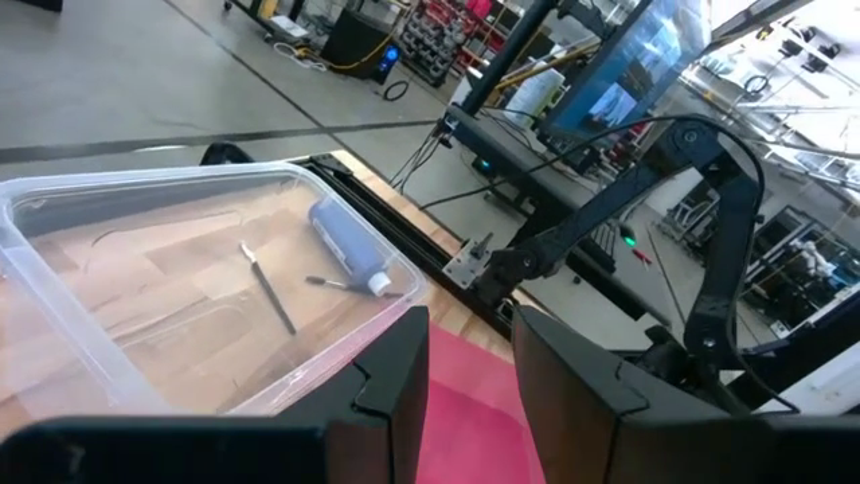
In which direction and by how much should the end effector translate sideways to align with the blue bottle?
0.110 meters to the left or so.

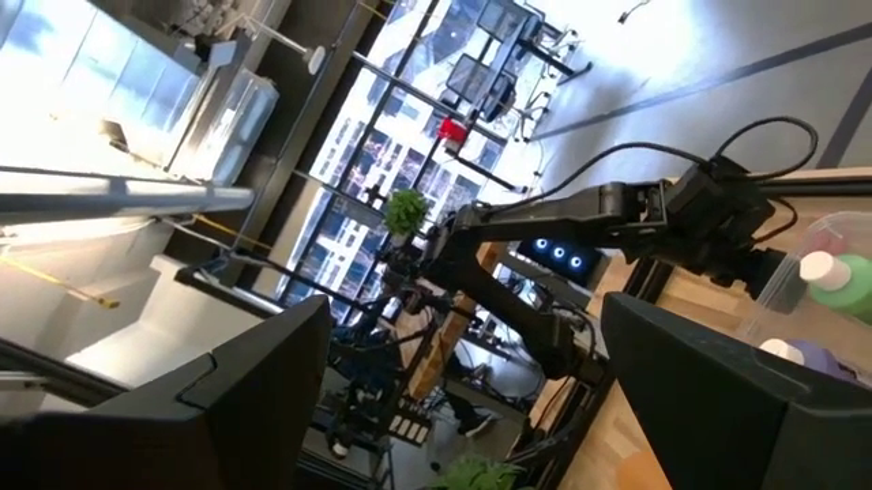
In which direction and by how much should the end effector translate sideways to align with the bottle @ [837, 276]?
0.320 meters to the right or so.

